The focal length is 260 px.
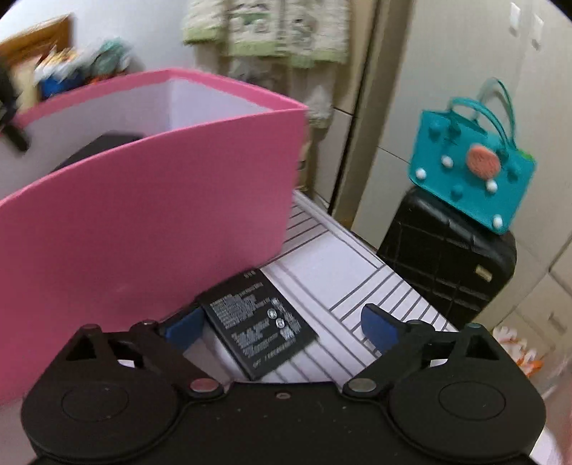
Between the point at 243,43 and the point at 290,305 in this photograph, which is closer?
the point at 290,305

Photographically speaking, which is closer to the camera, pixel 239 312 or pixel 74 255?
pixel 74 255

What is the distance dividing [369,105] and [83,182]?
0.912 meters

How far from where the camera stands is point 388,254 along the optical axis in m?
0.704

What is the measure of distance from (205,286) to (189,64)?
1.469 m

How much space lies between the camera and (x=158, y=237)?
0.104m

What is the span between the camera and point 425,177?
0.600 metres

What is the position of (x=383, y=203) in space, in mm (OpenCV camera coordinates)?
(353, -108, 920)

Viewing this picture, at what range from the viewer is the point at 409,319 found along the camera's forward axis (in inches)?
6.96

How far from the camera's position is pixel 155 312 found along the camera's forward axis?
134mm

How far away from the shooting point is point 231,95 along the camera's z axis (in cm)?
17.8

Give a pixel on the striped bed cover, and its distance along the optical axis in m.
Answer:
(343, 272), 0.203 m

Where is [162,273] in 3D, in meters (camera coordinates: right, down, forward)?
(-0.061, 0.020, 0.122)

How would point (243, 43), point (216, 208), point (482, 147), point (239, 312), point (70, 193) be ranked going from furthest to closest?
point (243, 43)
point (482, 147)
point (239, 312)
point (216, 208)
point (70, 193)

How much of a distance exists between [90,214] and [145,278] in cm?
4.5

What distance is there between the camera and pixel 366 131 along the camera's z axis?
0.932 meters

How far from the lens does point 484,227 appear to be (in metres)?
0.535

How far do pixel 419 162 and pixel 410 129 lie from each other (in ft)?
0.688
